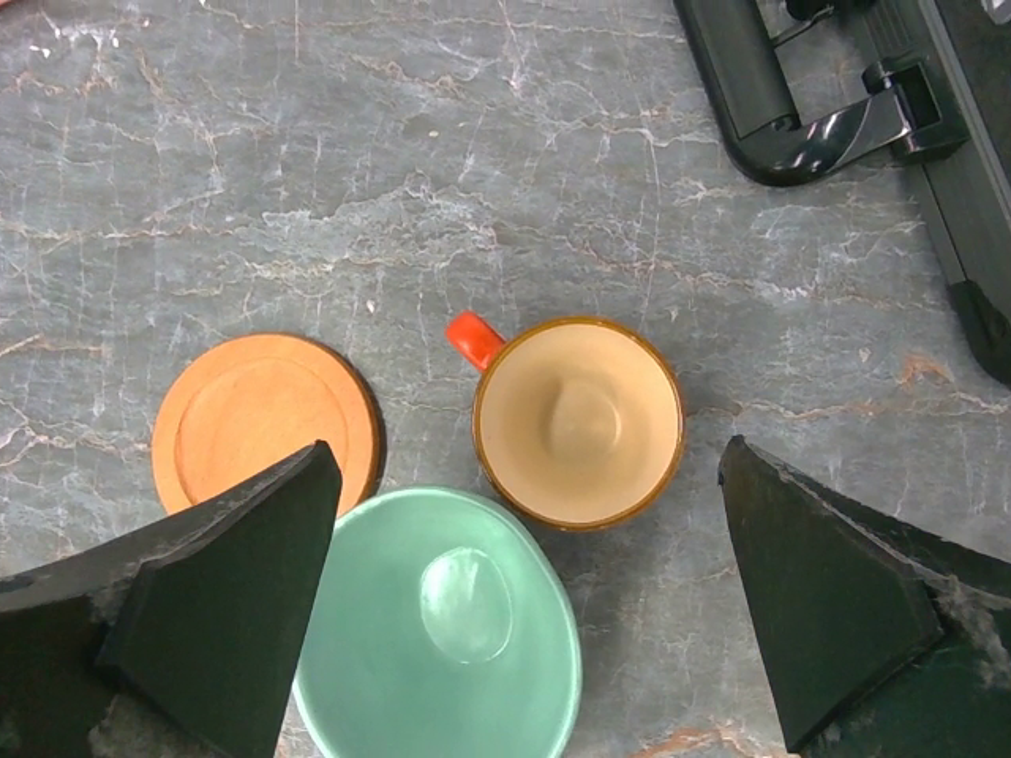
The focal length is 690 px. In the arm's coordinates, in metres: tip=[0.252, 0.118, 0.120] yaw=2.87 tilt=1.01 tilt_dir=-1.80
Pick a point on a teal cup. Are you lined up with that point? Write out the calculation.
Teal cup: at (438, 667)
Spot straight below the gripper: (543, 460)
Gap right in the image ≈ -0.042 m
Gap up in the image ≈ -0.075 m
Image right, in the arm's axes = (cos(yaw), sin(yaw)) = (cos(2.87), sin(2.87)) = (-0.963, 0.268)
Image up, in the arm's axes = (-sin(yaw), cos(yaw)) = (-0.268, -0.963)
Move = gap right · image right + gap up · image up = -0.042 · (-0.963, 0.268) + (-0.075) · (-0.268, -0.963) = (0.061, 0.061) m
Goal = tip + move = (0.252, 0.118) + (0.061, 0.061) = (0.313, 0.179) m
Distance to move = √(0.061² + 0.061²) = 0.086 m
Lined up (within 0.02 m)? 0.086 ≥ 0.02, so no
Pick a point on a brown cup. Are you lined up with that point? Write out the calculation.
Brown cup: at (578, 406)
Spot straight below the gripper: (543, 460)
Gap right in the image ≈ 0.011 m
Gap up in the image ≈ 0.017 m
Image right, in the arm's axes = (cos(yaw), sin(yaw)) = (cos(2.87), sin(2.87)) = (-0.963, 0.268)
Image up, in the arm's axes = (-sin(yaw), cos(yaw)) = (-0.268, -0.963)
Move = gap right · image right + gap up · image up = 0.011 · (-0.963, 0.268) + 0.017 · (-0.268, -0.963) = (-0.015, -0.013) m
Goal = tip + move = (0.252, 0.118) + (-0.015, -0.013) = (0.237, 0.105) m
Distance to move = √((-0.015)² + (-0.013)²) = 0.01985 m
Lined up (within 0.02 m)? 0.01985 < 0.02, so yes
